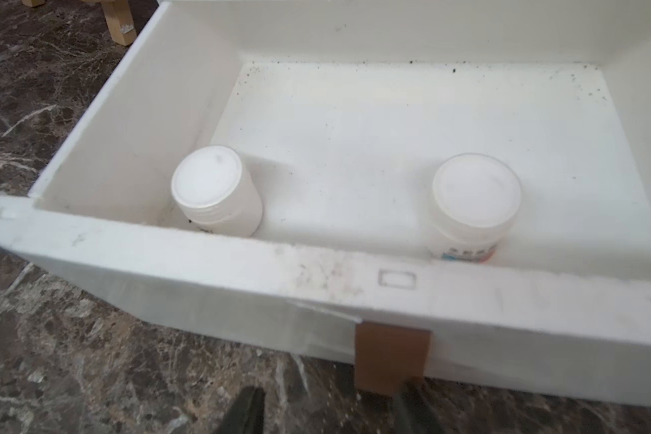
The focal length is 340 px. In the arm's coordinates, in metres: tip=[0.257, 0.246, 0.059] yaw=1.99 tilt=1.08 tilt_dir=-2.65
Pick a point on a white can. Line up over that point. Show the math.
White can: at (214, 191)
Going straight down, the gripper lands at: (340, 422)
Offset right in the image: about -0.049 m
Offset up in the image: about 0.075 m
Image right, in the arm's axes = (cos(yaw), sin(yaw)) = (cos(1.99), sin(1.99)) = (-0.407, 0.913)
Image up, in the arm's axes = (-sin(yaw), cos(yaw)) = (-0.913, -0.407)
Move = offset right * image right + offset up * image up = -0.049 * (-0.407, 0.913) + 0.075 * (-0.913, -0.407) = (-0.049, -0.075) m
New position = tip + move = (0.257, 0.246) + (-0.049, -0.075) = (0.208, 0.171) m
Length of the move = sqrt((-0.049)^2 + (-0.075)^2) = 0.090 m
Lined up before the move (within 0.02 m)? 0.090 >= 0.02, so no
